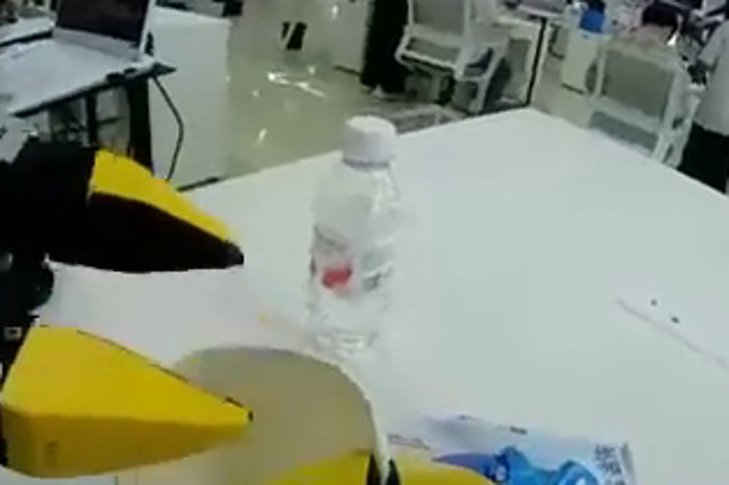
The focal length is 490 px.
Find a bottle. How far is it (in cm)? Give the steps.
Position in the image: (356, 207)
Edge pixels: (314, 232), (393, 238)
Span in pixels = sqrt((393 - 314)^2 + (238 - 232)^2) = 79 px
True span: about 5.2 cm
Distance = focal length * true span / span in pixels = 490 * 5.2 / 79 = 32.3 cm
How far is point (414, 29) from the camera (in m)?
2.885
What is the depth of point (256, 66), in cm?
432.1
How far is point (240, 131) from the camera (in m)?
2.913
